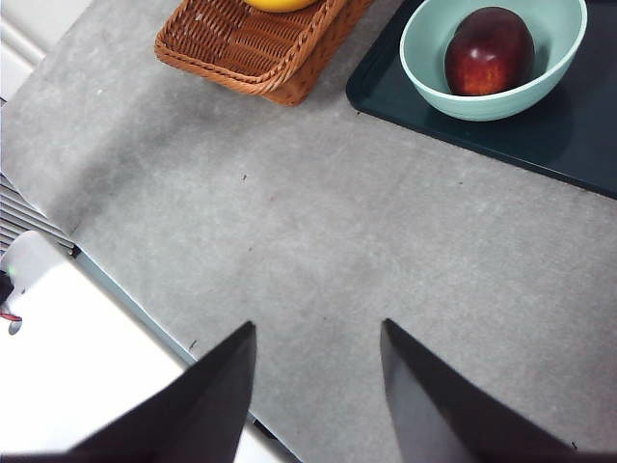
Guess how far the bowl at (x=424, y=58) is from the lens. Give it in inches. 13.5 inches.
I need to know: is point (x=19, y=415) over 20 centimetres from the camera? Yes.
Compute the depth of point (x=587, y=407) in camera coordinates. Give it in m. 0.244 metres.
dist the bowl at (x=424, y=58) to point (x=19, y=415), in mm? 475 millimetres.
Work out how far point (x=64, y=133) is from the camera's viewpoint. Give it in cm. 56.9 centimetres.
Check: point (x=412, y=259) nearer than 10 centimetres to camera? No.
